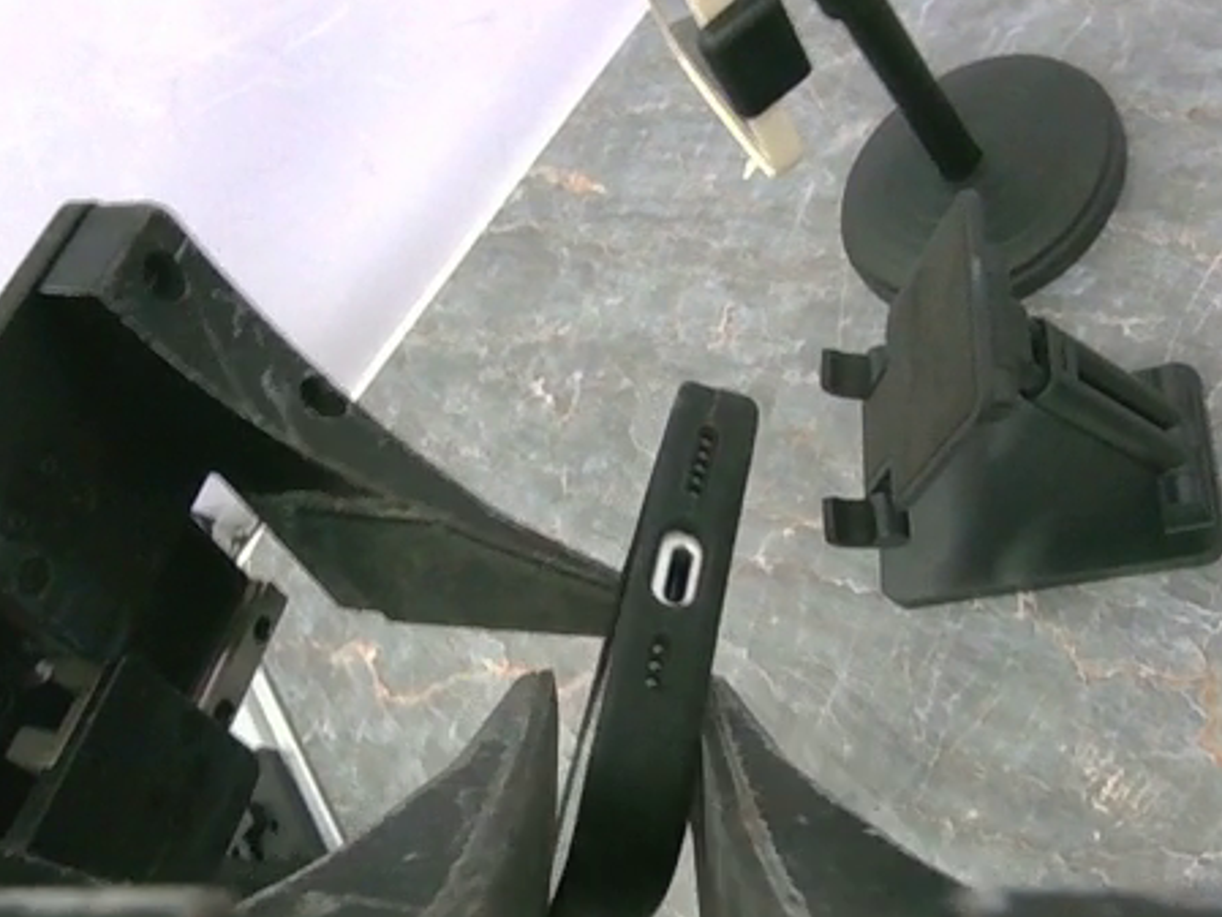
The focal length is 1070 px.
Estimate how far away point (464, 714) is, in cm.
50.5
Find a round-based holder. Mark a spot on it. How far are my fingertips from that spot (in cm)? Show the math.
Where the fingertips would meet: pixel (626, 700), depth ≈ 14.9 cm
Round-based holder: pixel (1041, 121), depth ≈ 40.4 cm
Ahead = object depth − fingertip depth = 40.4 − 14.9 = 25.5 cm
Right of the fingertips ≈ 15.5 cm
Down from the fingertips ≈ -18.5 cm
Straight-line distance = √(ahead² + right² + down²) = √(25.5² + 15.5² + (-18.5)²) = 35.1 cm
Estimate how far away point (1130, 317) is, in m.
0.376
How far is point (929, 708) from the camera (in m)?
0.374
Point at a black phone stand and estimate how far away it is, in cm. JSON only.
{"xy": [1030, 466], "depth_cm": 37.5}
